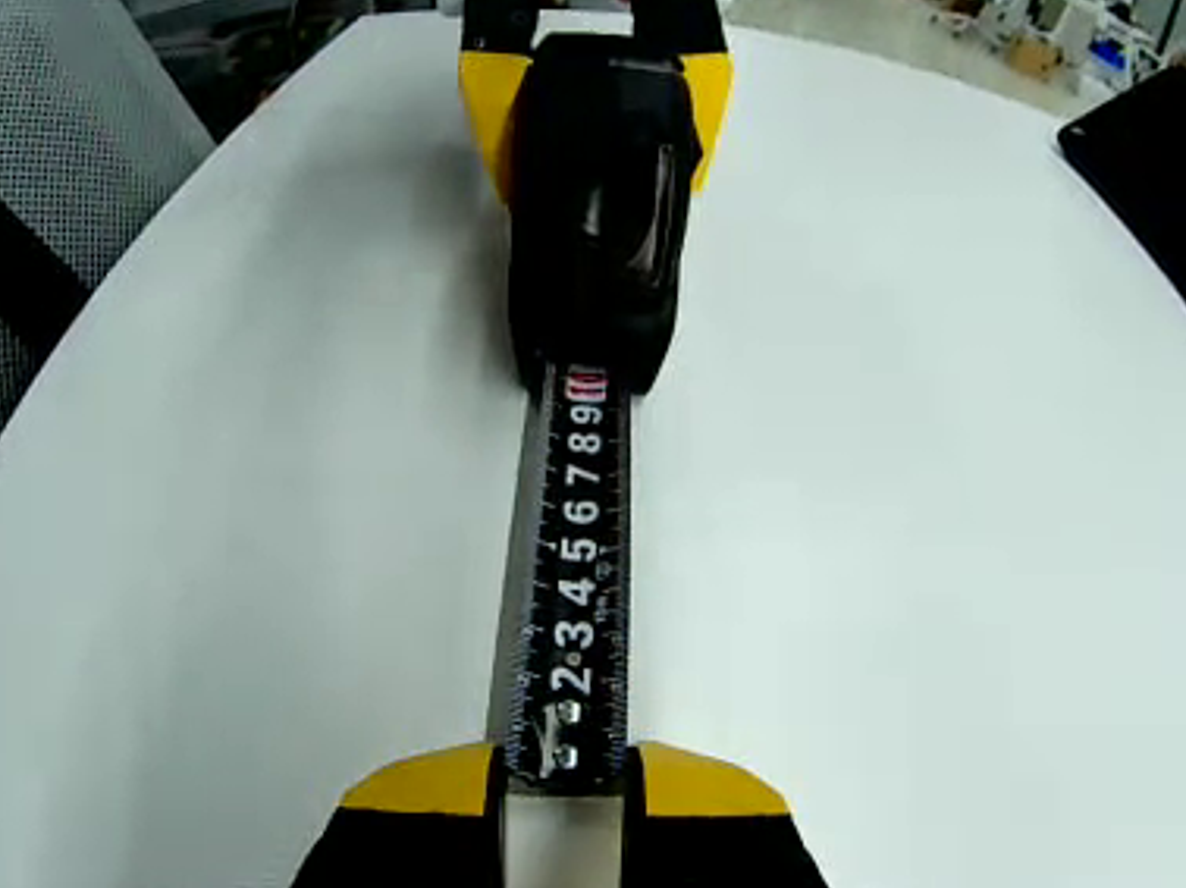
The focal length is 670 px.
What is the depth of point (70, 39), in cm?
20.2
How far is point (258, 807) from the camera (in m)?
0.111
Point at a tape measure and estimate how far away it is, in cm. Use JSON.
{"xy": [569, 701], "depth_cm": 12.0}
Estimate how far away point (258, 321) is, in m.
0.201
